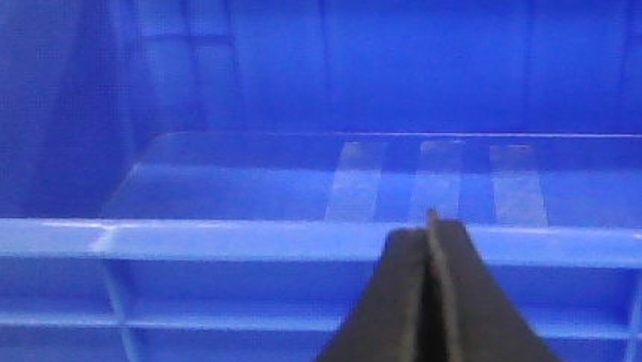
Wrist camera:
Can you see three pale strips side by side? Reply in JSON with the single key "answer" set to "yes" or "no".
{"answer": "yes"}
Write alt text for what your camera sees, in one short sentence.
A close-up of a blue plastic crate with a dark gripper tip in the foreground.
What left-right and up-down translation of the end effector aligns it with the empty blue box located at column 420, row 243, leaving depth alone? Measure in inches.
0.1 inches to the left / 0.5 inches up
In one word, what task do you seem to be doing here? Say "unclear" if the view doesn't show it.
Unclear
